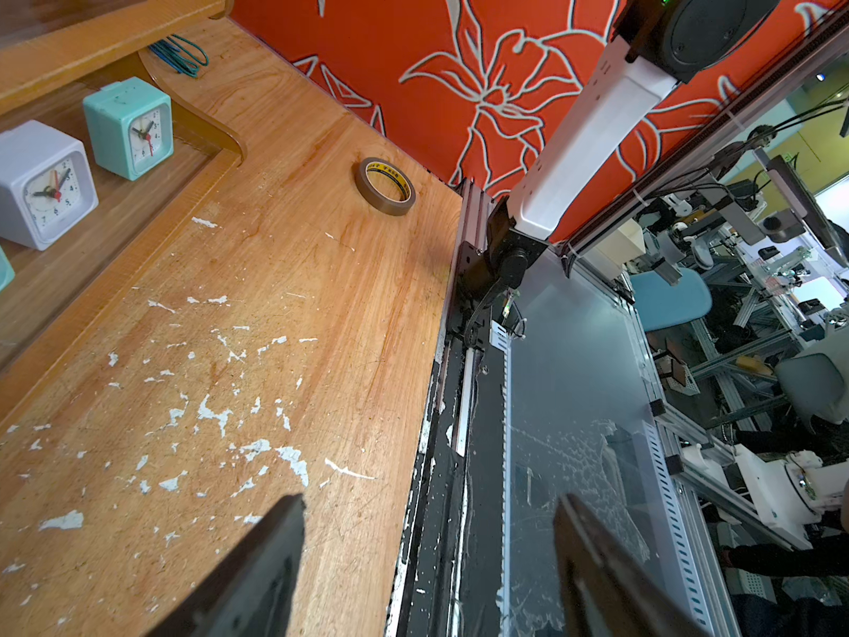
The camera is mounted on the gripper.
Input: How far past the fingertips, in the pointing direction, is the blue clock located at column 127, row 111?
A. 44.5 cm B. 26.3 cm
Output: B. 26.3 cm
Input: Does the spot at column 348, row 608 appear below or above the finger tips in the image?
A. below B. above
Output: A. below
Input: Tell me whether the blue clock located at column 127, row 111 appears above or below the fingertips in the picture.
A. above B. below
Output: A. above
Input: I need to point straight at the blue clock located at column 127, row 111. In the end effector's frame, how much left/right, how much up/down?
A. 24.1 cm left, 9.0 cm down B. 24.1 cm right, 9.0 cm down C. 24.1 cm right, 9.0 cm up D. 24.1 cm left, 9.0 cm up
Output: D. 24.1 cm left, 9.0 cm up
